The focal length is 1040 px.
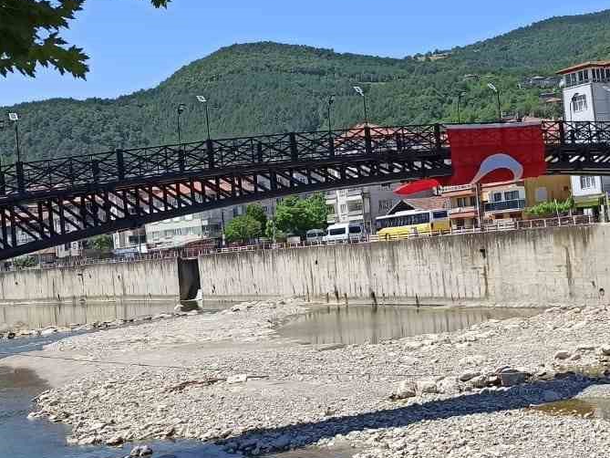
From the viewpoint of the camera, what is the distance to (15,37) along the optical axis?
22.4 feet

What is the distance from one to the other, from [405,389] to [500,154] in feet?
35.5

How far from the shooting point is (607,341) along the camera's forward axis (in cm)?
3915

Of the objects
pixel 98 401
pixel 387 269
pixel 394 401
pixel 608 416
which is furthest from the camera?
pixel 387 269

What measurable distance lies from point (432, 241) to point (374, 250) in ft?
22.0

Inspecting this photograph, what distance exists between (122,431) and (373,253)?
44.8 meters

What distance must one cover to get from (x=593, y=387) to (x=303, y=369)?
1337 cm

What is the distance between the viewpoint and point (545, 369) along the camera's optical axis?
32972 millimetres

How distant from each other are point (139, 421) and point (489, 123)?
16071mm

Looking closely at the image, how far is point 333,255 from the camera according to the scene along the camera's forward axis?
78.3m

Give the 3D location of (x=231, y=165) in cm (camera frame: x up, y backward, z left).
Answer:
(198, -3303, 226)

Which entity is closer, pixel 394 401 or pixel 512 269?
pixel 394 401

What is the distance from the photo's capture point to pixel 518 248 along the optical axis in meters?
60.2

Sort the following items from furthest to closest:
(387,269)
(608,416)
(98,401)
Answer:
(387,269)
(98,401)
(608,416)

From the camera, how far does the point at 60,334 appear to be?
232 feet

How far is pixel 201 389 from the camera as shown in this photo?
37.0 metres

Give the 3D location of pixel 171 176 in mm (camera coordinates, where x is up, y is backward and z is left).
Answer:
(1583, -31965, 3934)

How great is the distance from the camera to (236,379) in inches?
1490

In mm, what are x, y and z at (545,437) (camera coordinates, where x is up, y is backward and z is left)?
(-4678, -23075, -5386)

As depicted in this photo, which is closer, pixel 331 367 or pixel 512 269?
pixel 331 367

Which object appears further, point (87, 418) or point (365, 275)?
point (365, 275)

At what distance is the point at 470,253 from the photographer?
211ft

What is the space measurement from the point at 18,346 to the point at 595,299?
34.3 metres
